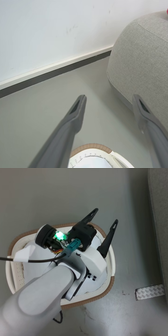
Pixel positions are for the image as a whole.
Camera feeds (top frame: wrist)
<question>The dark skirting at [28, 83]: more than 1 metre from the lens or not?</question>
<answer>nope</answer>
